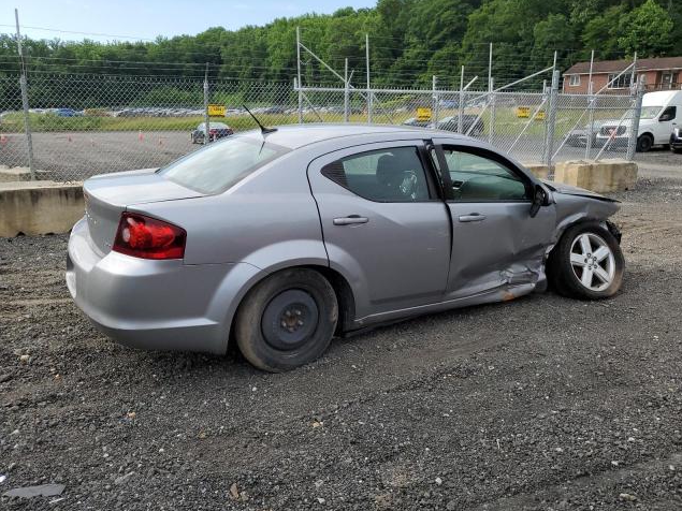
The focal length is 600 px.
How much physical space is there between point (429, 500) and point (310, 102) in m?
12.0

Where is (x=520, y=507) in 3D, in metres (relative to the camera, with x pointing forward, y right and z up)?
(2.56, 0.77, -1.07)

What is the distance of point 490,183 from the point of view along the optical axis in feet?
15.5

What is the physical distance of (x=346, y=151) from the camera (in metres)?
3.99

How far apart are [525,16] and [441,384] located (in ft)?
283

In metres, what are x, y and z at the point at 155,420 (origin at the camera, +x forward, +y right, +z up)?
(3.21, -0.99, -0.88)

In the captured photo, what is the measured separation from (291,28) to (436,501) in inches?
2086

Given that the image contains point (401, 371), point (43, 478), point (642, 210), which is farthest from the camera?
point (642, 210)

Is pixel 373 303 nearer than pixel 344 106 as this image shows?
Yes

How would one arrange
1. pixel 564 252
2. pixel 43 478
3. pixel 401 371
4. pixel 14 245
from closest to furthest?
pixel 43 478, pixel 401 371, pixel 564 252, pixel 14 245

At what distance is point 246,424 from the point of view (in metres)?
3.19

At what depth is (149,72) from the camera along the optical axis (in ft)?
41.7

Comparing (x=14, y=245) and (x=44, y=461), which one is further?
(x=14, y=245)

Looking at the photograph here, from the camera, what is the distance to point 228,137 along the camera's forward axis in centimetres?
470

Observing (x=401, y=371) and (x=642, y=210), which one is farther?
(x=642, y=210)

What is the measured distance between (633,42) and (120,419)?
263 ft

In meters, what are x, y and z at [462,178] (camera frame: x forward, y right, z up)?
(4.58, 0.93, 0.59)

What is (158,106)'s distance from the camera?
35.6 feet

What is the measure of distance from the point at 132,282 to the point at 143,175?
1.41m

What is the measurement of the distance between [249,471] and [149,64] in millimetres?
11463

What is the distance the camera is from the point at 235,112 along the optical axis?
41.3 feet

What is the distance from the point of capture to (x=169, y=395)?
3.47 meters

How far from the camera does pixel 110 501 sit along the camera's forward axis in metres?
2.56
